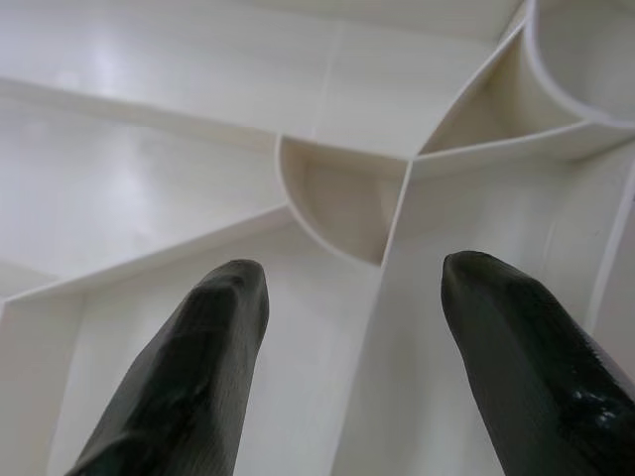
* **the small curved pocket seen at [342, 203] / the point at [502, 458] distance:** 3 inches
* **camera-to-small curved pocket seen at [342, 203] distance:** 5 inches
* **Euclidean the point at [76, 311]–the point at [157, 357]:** 4 inches
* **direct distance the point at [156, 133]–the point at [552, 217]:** 5 inches
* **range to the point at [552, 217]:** 5 inches
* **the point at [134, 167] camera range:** 6 inches
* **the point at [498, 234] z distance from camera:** 5 inches
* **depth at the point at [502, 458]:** 3 inches
